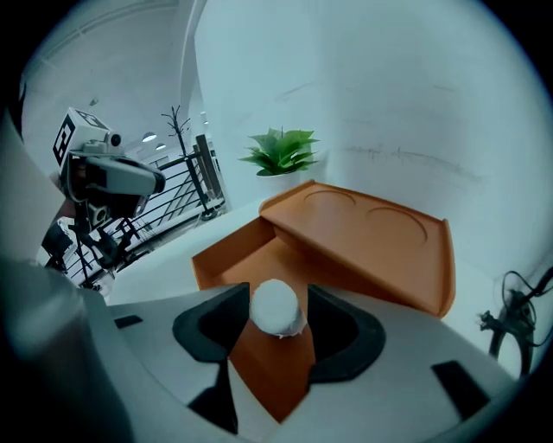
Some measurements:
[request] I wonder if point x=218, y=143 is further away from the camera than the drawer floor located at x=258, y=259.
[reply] yep
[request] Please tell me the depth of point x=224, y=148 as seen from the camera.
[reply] 0.824 metres
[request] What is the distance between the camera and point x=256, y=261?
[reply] 0.207 metres
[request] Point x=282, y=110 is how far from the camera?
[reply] 0.310 metres
